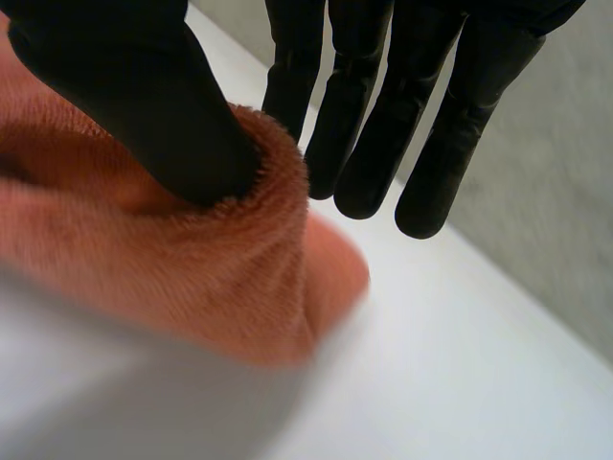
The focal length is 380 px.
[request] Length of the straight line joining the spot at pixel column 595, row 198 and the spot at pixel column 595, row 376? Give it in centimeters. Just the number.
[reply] 23.8
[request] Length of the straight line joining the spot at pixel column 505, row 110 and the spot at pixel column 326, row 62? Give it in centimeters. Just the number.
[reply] 32.5
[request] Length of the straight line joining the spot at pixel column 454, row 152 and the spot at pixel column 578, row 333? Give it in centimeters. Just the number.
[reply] 59.8
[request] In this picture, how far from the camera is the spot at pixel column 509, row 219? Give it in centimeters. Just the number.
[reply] 58.6
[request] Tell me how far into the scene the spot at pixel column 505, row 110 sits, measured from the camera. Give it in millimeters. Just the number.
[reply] 568
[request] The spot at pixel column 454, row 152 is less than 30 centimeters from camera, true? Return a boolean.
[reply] True
